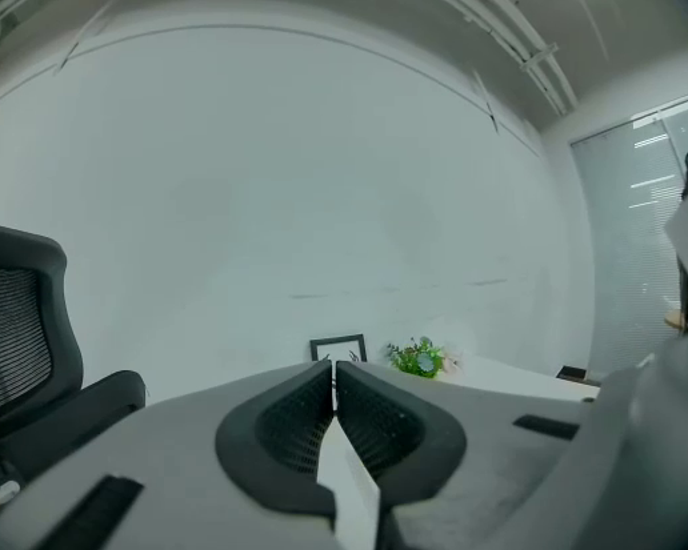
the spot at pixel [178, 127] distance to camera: 39.9 cm
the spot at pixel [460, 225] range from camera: 75.3 cm
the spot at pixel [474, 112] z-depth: 89.8 cm
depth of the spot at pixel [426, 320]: 66.8 cm
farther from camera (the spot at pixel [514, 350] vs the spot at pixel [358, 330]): The spot at pixel [514, 350]
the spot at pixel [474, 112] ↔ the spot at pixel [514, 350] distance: 141.3 cm
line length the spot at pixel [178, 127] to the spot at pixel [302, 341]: 73.3 cm
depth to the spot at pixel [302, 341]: 52.1 cm
